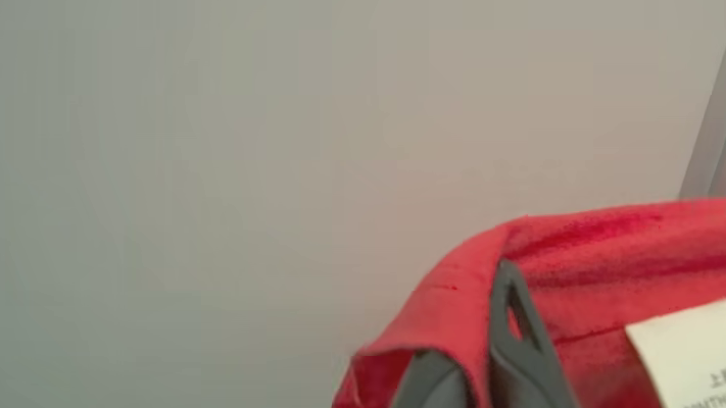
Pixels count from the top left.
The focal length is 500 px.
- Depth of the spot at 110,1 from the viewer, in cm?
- 29 centimeters
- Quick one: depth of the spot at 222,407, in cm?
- 37 centimeters
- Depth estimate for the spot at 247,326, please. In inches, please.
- 14 inches
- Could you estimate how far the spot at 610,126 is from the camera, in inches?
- 13 inches
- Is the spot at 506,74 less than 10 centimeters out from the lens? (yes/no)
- no
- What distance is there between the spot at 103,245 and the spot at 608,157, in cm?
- 33 centimeters
